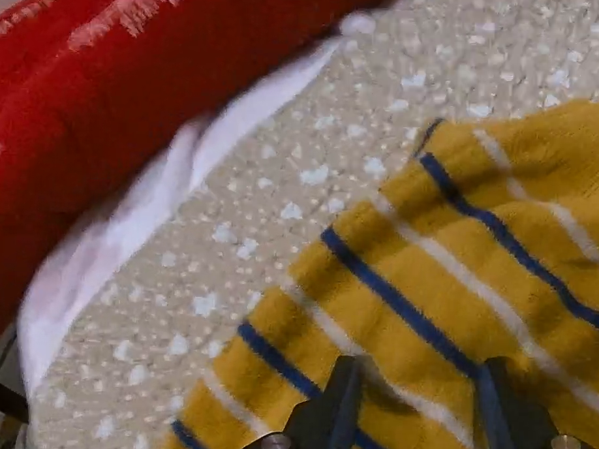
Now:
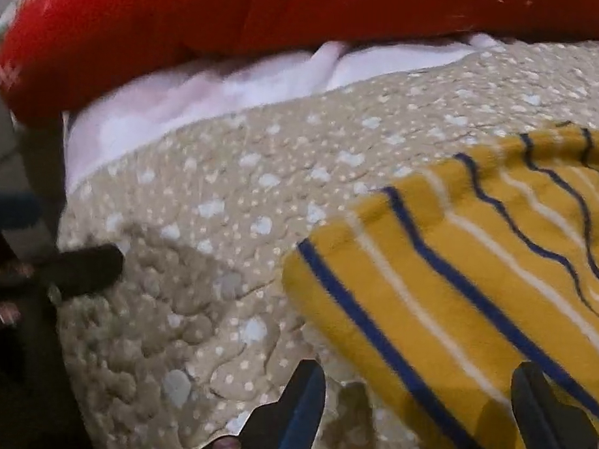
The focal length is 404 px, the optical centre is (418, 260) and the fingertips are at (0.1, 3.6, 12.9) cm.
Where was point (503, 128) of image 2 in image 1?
[376, 154]
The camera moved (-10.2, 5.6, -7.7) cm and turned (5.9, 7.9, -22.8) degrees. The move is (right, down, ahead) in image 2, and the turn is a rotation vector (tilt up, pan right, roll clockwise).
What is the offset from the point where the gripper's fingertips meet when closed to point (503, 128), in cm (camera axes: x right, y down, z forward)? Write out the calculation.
In image 1: (376, 154)
Lens distortion: small
Without the rotation = (376, 154) rotated by (-5.9, -7.9, 22.8) degrees = (358, 176)
Shift in x = 358 - 503 = -145 px
Pixels from centre = 358 - 418 = -60 px
Depth = (focal length × move right - pixels from centre × move ahead) / shift = (404 × (-10.2) - (-60) × (-7.7)) / (-145) = (-4120.8 - 462) / (-145) = -4582.8 / (-145) = 31.6 cm
Right of the camera ≈ 7.0 cm
Down from the camera ≈ -11.0 cm
Offset = (right, down, depth) - fingertips = (7.0, -11.0, 31.6) - (0.1, 3.6, 12.9) = (6.9, -14.6, 18.7) cm
Would closing now pinch that exact spot? no
